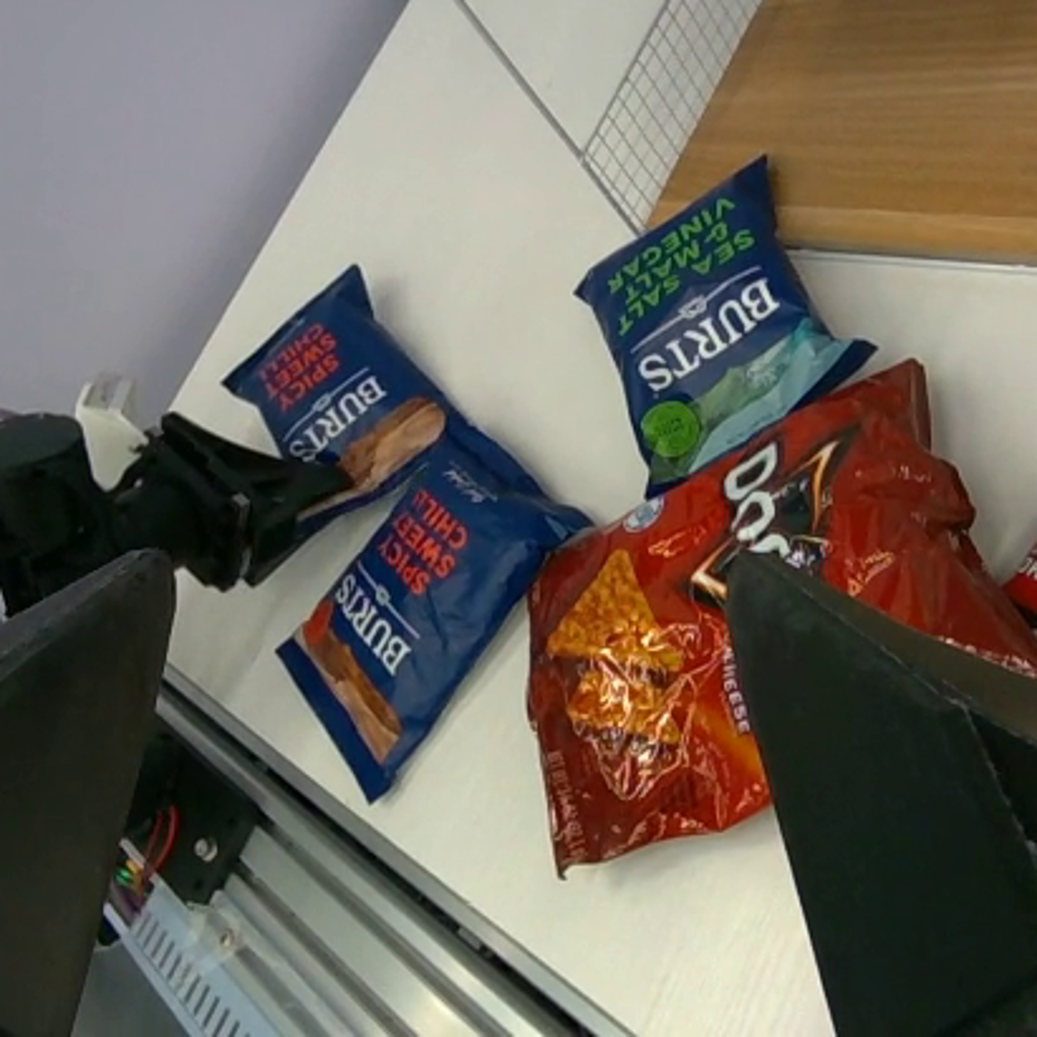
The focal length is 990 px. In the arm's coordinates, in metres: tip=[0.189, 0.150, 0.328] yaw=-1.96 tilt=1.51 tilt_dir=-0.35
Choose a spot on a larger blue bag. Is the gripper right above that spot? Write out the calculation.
Larger blue bag: pixel (415, 609)
Spot straight below the gripper: (973, 900)
Error right in the image ≈ -0.233 m
Error up in the image ≈ 0.173 m
Image right, in the arm's axes = (cos(yaw), sin(yaw)) = (cos(-1.96), sin(-1.96)) = (-0.379, -0.925)
Image up, in the arm's axes = (-sin(yaw), cos(yaw)) = (0.925, -0.379)
Move = error right · image right + error up · image up = -0.233 · (-0.379, -0.925) + 0.173 · (0.925, -0.379) = (0.248, 0.150) m
Target = tip + move = (0.189, 0.150) + (0.248, 0.150) = (0.437, 0.300) m
Distance to move = √(0.248² + 0.150²) = 0.290 m
Lined up (within 0.02 m)? 0.290 ≥ 0.02, so no
